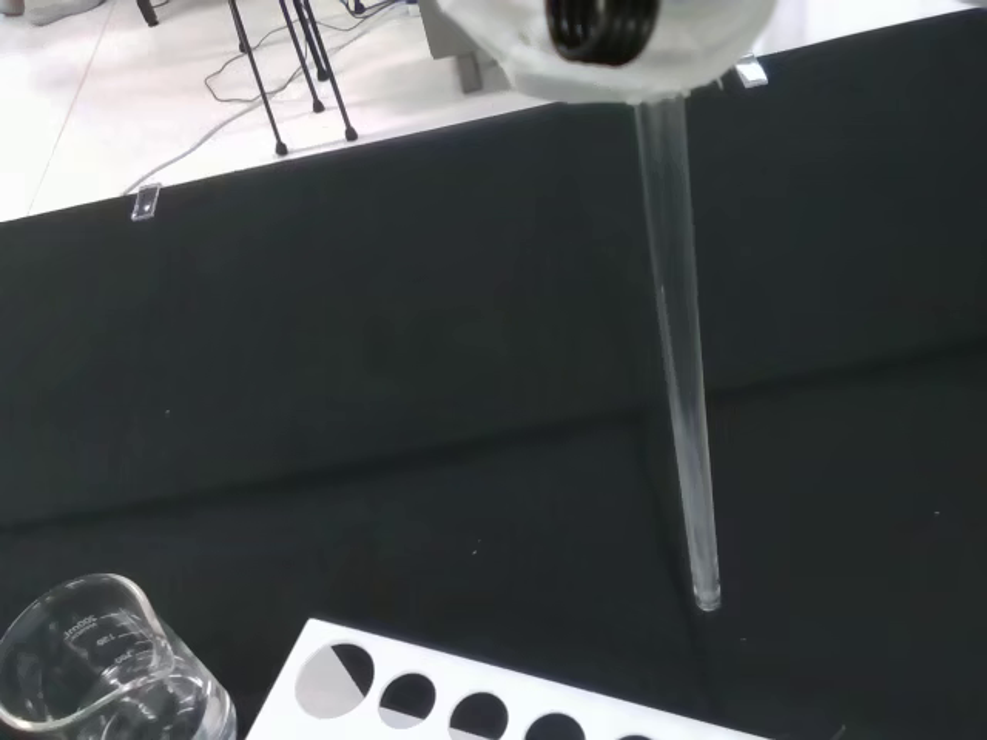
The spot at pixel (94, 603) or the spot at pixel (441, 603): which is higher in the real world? The spot at pixel (94, 603) is higher.
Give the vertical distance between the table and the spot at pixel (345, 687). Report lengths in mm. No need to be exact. It's 64 mm up.
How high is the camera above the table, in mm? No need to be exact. The camera is at 417 mm.
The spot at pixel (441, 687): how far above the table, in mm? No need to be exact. It's 90 mm up.
